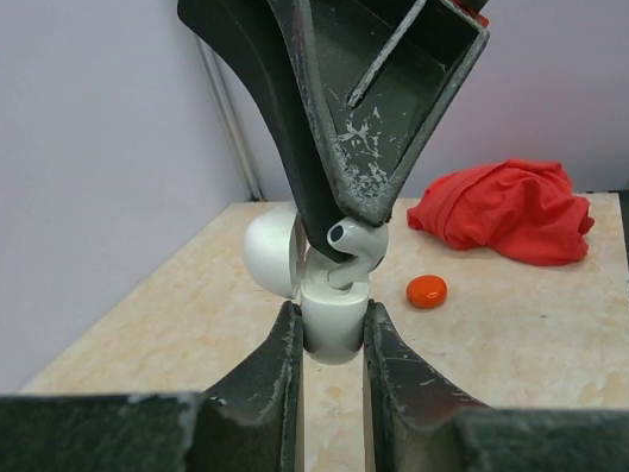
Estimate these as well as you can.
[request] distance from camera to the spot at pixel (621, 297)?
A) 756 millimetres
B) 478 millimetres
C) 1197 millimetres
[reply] B
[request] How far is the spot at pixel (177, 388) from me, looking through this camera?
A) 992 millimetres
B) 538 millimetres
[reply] B
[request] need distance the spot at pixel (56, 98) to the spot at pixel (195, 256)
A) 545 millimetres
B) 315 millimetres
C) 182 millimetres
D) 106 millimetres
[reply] B
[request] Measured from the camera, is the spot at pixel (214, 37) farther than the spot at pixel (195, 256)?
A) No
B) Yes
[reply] A
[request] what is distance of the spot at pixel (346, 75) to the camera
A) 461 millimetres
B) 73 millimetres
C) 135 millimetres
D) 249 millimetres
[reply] C
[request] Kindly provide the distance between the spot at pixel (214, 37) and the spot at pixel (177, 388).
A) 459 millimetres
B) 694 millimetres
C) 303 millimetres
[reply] A
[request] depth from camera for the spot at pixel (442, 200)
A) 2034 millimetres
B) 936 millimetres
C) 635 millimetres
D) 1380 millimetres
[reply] C
